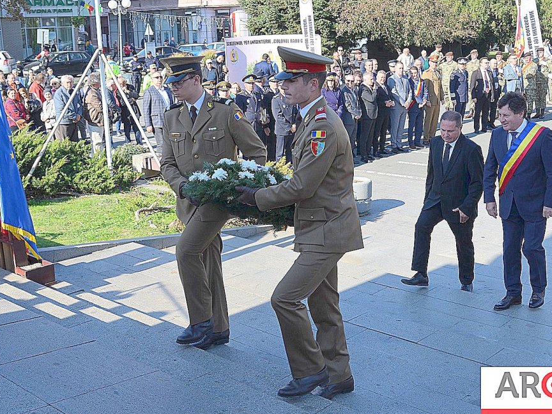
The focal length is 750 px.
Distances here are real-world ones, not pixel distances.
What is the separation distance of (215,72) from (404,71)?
10.2 metres

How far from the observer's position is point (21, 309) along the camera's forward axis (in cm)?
592

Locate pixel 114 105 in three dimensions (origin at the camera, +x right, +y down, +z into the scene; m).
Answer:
(-3.77, -2.37, 17.67)

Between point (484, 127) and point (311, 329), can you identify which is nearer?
point (311, 329)

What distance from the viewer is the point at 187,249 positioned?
17.5ft

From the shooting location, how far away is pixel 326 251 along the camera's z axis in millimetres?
4529

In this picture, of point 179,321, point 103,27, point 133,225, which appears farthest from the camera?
point 103,27

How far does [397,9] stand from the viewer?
3231 cm

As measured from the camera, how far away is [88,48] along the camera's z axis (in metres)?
45.1

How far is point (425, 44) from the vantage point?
111 ft

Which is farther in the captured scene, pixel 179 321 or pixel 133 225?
pixel 133 225

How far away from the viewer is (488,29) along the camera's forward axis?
138 feet

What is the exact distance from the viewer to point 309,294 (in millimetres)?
4576

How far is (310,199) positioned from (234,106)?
1307mm

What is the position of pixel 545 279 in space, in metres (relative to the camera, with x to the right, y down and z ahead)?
(2.55, 0.69, 7.09)

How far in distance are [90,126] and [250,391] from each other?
12751 mm

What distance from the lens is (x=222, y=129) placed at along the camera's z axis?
17.9ft

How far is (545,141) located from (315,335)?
2.73 metres

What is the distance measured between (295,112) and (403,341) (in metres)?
8.97

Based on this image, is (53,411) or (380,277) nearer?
(53,411)

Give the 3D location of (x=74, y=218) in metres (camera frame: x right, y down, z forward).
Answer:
(-2.83, 0.16, 10.67)

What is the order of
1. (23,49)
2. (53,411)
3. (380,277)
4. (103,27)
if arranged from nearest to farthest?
(53,411)
(380,277)
(23,49)
(103,27)

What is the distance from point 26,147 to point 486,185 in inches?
299
